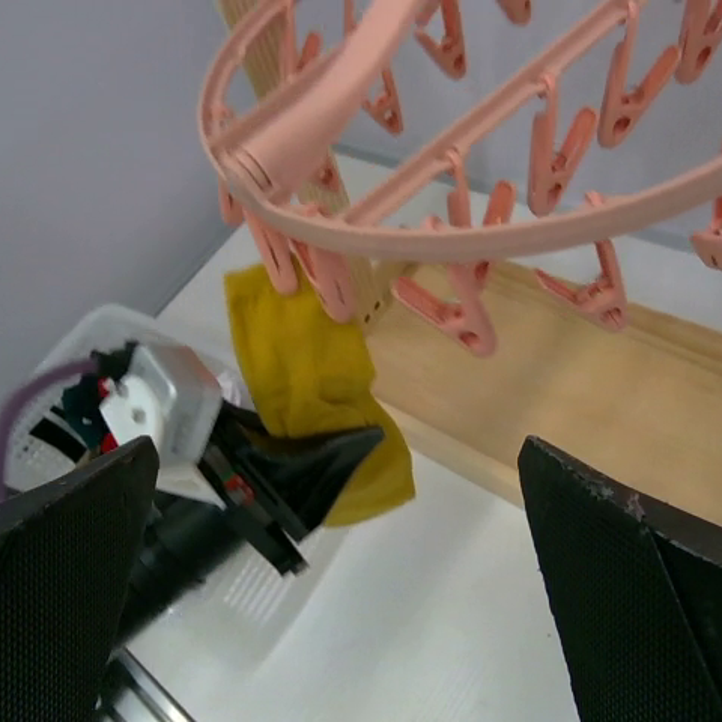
Prompt: Under 8 centimeters from my fingertips to the mustard sock? Return JSON.
Response: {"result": false}

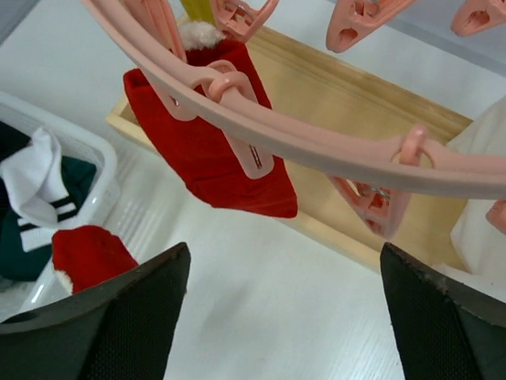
Prompt: Under 40 centimeters from my fingertips to the red fabric sock at pixel x=86, y=267? Return JSON.
Response: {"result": true}

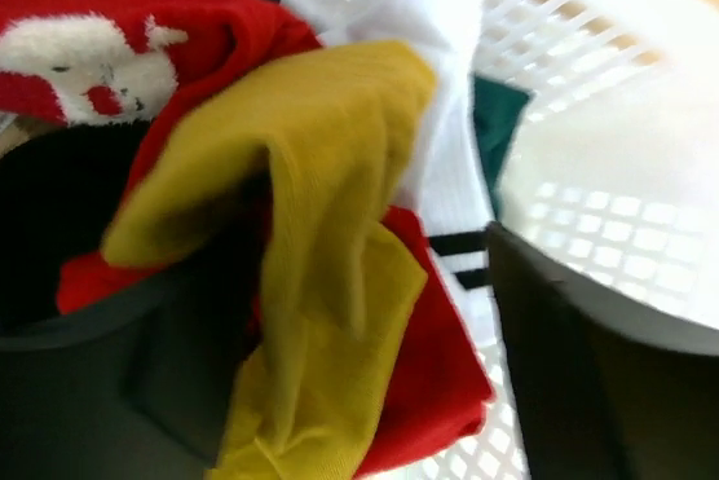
Prompt: Under 3.8 centimeters from my fingertips to the red fabric sock at pixel x=53, y=43? Return JSON.
Response: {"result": false}

